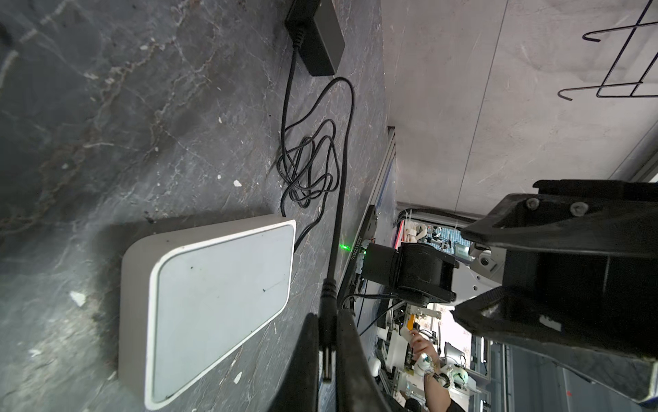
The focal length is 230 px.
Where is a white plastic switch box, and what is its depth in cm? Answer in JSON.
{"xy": [206, 278], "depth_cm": 11.5}
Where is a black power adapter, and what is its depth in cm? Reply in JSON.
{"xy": [312, 14], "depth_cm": 16.2}
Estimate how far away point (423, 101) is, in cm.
50.2
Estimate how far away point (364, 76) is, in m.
0.340
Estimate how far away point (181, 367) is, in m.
0.109
